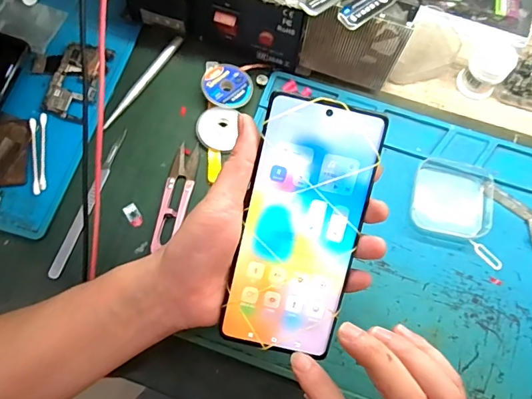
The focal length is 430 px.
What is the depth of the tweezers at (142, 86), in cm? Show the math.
Opposite edges: (181, 37), (103, 129)
True size across the view ≈ 11.2 cm
Size in pixels = √((181 - 103)² + (129 - 37)²) = 121 px
Distance from the camera = focal length × true size / size in pixels = 430 × 11.2 / 121 = 39.8 cm
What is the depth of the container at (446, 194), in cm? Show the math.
Opposite edges: (410, 203), (493, 203)
True size across the view ≈ 6.9 cm
Size in pixels = 493 - 410 = 83 px
Distance from the camera = focal length × true size / size in pixels = 430 × 6.9 / 83 = 35.7 cm
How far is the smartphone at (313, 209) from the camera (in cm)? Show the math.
Opposite edges: (330, 99), (270, 348)
True size across the view ≈ 16.3 cm
Size in pixels = √((330 - 270)² + (348 - 99)²) = 256 px
Distance from the camera = focal length × true size / size in pixels = 430 × 16.3 / 256 = 27.4 cm
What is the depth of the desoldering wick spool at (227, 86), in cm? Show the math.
Opposite edges: (200, 86), (253, 86)
True size across the view ≈ 4.8 cm
Size in pixels = 253 - 200 = 53 px
Distance from the camera = focal length × true size / size in pixels = 430 × 4.8 / 53 = 38.9 cm
